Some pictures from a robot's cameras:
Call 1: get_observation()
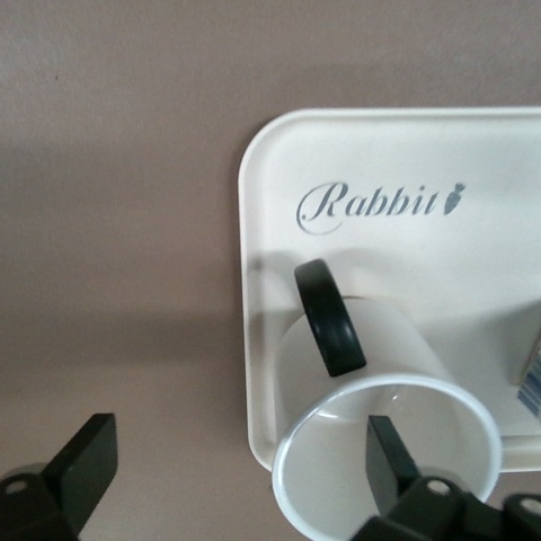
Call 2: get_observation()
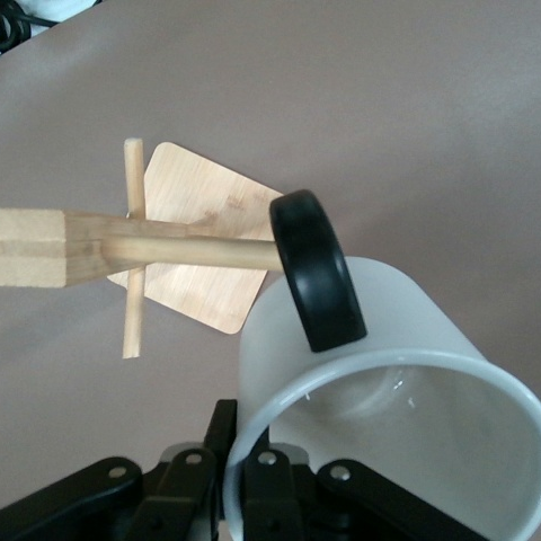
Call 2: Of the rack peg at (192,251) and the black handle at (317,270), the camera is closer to the black handle.
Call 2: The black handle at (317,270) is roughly 1.6 centimetres across.
